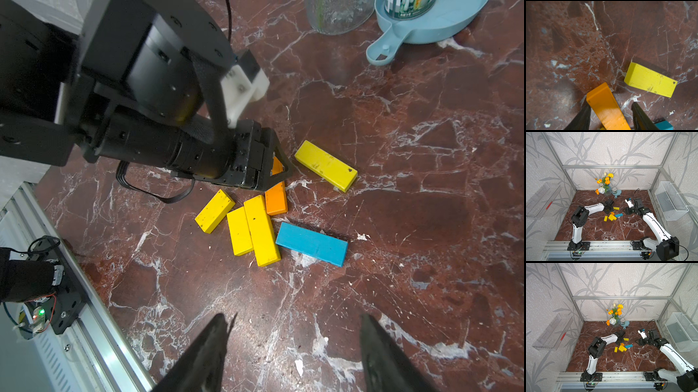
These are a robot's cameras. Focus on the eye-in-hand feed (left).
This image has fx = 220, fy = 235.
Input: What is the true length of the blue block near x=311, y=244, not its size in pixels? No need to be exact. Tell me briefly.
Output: Roughly 4 inches.
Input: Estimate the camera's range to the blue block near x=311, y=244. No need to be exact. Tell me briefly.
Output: 11 inches, roughly.
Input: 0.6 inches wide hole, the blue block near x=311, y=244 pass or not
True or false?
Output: false
